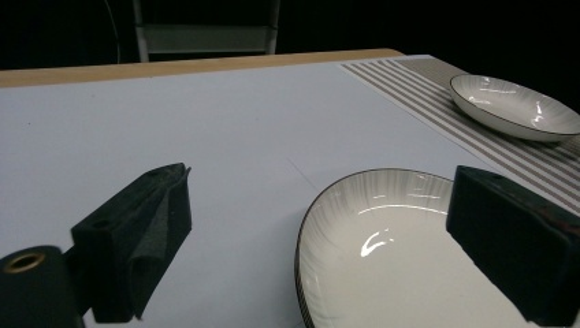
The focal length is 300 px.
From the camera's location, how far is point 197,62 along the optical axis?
0.466 m

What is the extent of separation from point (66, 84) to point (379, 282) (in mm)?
387

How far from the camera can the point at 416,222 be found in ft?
0.763

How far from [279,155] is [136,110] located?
0.165m

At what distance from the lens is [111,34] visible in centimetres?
142.7

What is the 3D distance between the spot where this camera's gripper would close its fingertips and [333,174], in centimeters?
17.6

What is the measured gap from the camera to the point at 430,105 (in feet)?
1.470

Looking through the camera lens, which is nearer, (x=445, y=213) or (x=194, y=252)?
(x=194, y=252)

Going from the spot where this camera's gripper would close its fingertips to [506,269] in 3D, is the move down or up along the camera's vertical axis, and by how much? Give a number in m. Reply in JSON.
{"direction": "down", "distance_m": 0.019}

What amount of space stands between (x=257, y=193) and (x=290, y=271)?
76 millimetres

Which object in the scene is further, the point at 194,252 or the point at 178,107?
the point at 178,107

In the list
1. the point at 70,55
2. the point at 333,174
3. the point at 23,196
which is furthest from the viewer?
the point at 70,55

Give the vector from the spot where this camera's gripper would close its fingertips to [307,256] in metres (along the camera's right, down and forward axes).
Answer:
(0.000, 0.046, 0.059)

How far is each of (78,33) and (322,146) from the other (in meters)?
1.502

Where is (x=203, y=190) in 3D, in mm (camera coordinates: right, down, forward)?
(-71, 21, 242)

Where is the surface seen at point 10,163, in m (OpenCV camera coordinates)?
(-0.220, -0.001, 0.231)

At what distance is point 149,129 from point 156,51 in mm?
1505

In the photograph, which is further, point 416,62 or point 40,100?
point 416,62

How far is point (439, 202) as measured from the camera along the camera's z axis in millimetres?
233

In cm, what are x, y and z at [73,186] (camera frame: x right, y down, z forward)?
(-16.5, 1.7, 22.3)

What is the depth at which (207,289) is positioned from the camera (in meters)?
0.178

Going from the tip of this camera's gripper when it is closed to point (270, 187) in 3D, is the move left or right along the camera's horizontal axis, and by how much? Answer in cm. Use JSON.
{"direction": "left", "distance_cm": 2.7}

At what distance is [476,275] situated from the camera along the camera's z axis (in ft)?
0.688

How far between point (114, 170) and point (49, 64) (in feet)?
5.049

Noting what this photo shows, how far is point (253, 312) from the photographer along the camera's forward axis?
0.172 m

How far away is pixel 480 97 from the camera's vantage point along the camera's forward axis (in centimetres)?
49.5

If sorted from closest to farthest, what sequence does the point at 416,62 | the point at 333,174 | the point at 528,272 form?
1. the point at 528,272
2. the point at 333,174
3. the point at 416,62
